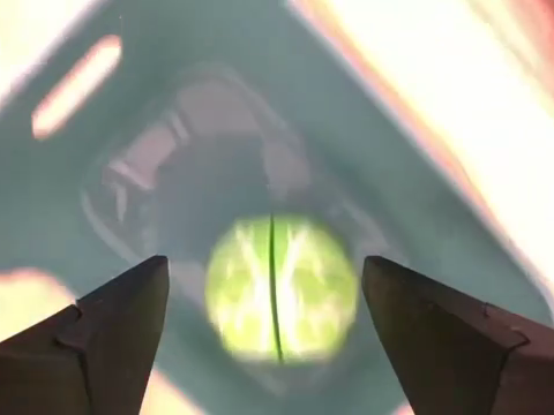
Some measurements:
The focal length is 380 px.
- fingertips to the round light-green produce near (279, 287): right: 0.1 inches, down: 0.2 inches and forward: 0.1 inches
